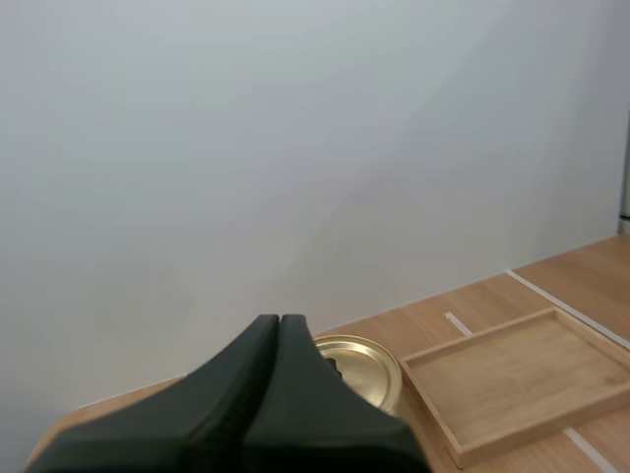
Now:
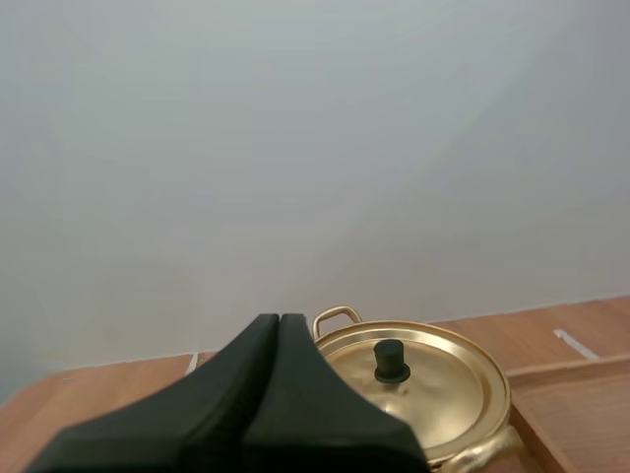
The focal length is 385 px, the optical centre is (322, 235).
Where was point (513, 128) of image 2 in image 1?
[403, 173]
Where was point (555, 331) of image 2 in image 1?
[446, 314]
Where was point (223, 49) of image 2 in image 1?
[172, 146]
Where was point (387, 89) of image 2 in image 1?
[305, 158]
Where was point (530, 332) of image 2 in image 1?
[429, 317]
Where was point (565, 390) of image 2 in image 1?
[445, 362]
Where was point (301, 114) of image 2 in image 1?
[242, 186]
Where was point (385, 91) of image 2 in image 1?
[304, 160]
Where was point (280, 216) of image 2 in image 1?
[235, 262]
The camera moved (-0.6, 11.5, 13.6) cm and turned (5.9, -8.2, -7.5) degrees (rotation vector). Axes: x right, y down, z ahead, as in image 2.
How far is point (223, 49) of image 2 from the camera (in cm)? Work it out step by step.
Match in image 1: (172, 146)
Lens distortion: small
Without the rotation = (172, 146) rotated by (-5.9, 8.2, 7.5) degrees = (244, 176)
Parallax in y = 176 - 49 = 127 px
Pixels from centre = 176 - 235 = -59 px
Depth = (focal length * move down - pixels from centre * move ahead) / parallax = (385 * 11.5 - (-59) * 13.6) / 127 = (4427.5 - (-802.4)) / 127 = 5229.9 / 127 = 41.2 cm
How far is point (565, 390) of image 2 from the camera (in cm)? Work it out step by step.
Match in image 1: (445, 362)
Lens distortion: small
Without the rotation = (445, 362) rotated by (-5.9, 8.2, 7.5) degrees = (493, 437)
Parallax in x = 493 - 565 = -72 px
Pixels from centre = 493 - 322 = 171 px
Depth = (focal length * move right - pixels from centre * move ahead) / parallax = (385 * (-0.6) - 171 * 13.6) / (-72) = (-231 - 2325.6) / (-72) = -2556.6 / (-72) = 35.5 cm
